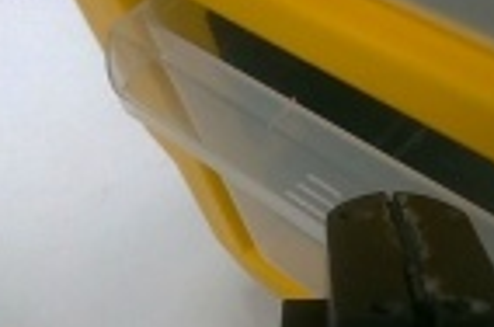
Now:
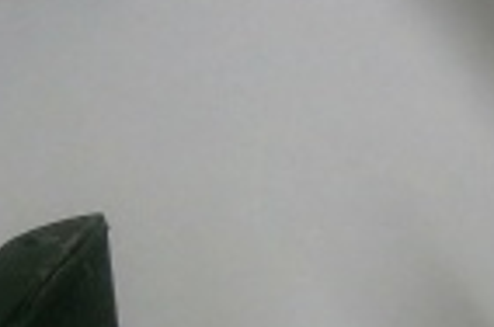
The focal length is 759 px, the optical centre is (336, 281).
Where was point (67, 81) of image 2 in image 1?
out of view
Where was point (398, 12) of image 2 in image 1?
out of view
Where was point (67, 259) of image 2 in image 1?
on the gripper
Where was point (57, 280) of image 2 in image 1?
on the gripper
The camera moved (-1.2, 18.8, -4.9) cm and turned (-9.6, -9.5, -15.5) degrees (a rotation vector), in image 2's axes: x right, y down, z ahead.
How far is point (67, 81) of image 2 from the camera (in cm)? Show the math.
Same point in image 1: out of view, so can't triangulate
Depth by eye ≈ 21.9 cm
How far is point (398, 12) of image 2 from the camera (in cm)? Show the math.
Same point in image 1: out of view, so can't triangulate
Depth by eye ≈ 20.6 cm
